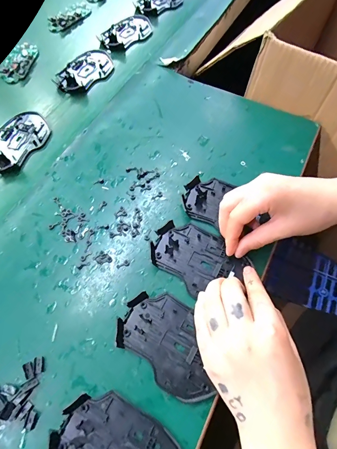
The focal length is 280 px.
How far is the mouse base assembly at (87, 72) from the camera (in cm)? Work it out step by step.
Endpoints: (58, 89), (109, 56)
Physical span ≈ 10.2 cm
Span in pixels = √((109 - 58)² + (89 - 56)²) = 61 px
Distance = focal length · physical span / span in pixels = 280 · 10.2 / 61 = 46.8 cm
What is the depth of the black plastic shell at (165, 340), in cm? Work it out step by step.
Endpoints: (127, 305), (215, 389)
Physical span ≈ 11.7 cm
Span in pixels = √((215 - 127)² + (389 - 305)²) = 122 px
Distance = focal length · physical span / span in pixels = 280 · 11.7 / 122 = 26.9 cm
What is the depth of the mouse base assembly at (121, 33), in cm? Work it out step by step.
Endpoints: (100, 45), (149, 20)
Physical span ≈ 10.2 cm
Span in pixels = √((149 - 100)² + (45 - 20)²) = 55 px
Distance = focal length · physical span / span in pixels = 280 · 10.2 / 55 = 51.9 cm
